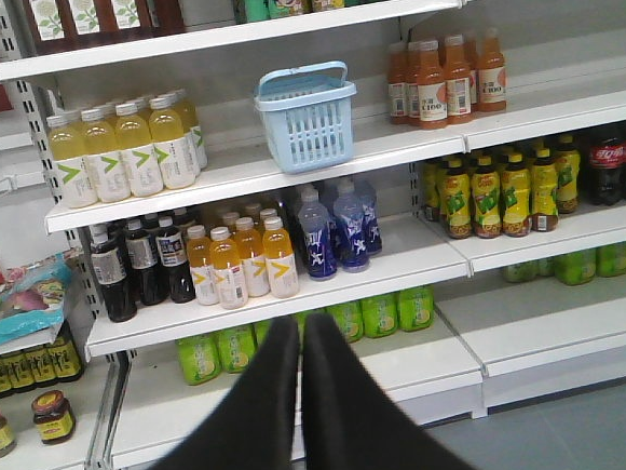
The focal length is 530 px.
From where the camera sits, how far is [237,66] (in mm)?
1347

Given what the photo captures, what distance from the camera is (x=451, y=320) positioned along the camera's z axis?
1.490m

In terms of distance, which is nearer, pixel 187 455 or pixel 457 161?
pixel 187 455

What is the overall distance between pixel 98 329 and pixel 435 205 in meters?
0.910

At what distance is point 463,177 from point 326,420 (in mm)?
1295

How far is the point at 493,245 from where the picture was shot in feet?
4.312

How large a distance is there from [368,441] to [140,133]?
3.442ft

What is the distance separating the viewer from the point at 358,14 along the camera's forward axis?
1.009m

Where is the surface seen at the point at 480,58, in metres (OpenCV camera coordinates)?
(0.411, -0.432, 1.310)

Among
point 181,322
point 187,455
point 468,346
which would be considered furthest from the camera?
point 468,346

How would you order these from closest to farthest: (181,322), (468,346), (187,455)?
(187,455), (181,322), (468,346)

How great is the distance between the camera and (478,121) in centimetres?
125.0

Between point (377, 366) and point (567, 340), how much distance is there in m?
0.472

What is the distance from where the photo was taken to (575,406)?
136.0cm

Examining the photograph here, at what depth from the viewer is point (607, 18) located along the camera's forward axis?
4.815ft

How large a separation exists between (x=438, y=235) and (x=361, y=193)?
0.863ft

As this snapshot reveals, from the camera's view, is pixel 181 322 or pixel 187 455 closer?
pixel 187 455

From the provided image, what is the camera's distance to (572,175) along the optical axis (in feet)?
4.528

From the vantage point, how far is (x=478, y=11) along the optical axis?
4.623 feet

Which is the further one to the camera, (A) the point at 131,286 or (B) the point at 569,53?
(B) the point at 569,53

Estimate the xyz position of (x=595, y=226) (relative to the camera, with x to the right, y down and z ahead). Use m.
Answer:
(0.688, -0.022, 1.326)

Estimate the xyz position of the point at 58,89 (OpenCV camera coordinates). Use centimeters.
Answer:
(-61.7, -35.4, 127.8)

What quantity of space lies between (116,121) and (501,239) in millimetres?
936
